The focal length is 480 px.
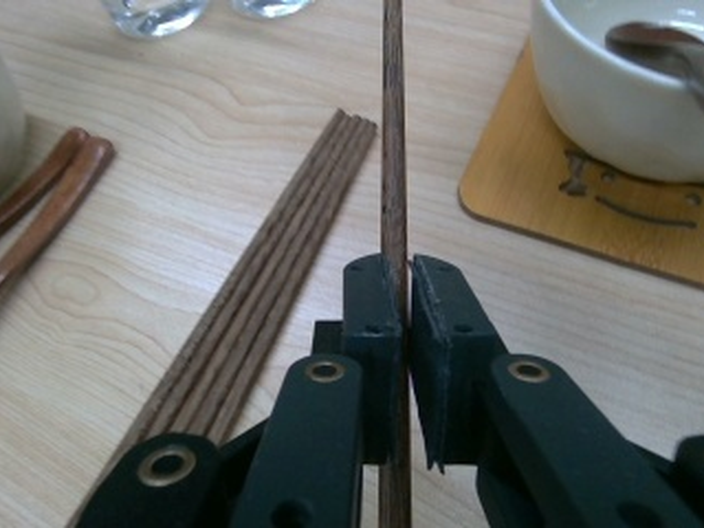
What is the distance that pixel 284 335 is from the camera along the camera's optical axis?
182mm

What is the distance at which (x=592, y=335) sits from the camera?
0.17m

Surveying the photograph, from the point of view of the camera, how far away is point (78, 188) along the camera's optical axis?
227 millimetres

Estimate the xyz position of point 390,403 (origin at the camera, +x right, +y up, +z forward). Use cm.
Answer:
(0.6, -2.3, 7.8)

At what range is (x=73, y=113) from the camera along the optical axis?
0.858 ft

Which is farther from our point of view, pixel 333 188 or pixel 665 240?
pixel 333 188

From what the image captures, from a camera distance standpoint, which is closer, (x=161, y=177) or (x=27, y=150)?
(x=161, y=177)

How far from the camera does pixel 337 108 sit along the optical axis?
0.770 feet

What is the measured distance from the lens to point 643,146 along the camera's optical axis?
0.497 ft

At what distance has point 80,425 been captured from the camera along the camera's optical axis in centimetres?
17.6

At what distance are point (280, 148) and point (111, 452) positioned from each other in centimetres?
14.4

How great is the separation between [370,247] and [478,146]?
0.07 meters

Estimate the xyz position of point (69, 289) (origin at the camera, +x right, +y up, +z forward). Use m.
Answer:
(-0.122, -0.011, 0.206)

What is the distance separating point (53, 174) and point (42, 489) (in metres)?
0.14

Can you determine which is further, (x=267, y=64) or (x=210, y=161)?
(x=267, y=64)

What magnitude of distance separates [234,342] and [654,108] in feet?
0.51

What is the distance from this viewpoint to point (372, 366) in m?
0.08
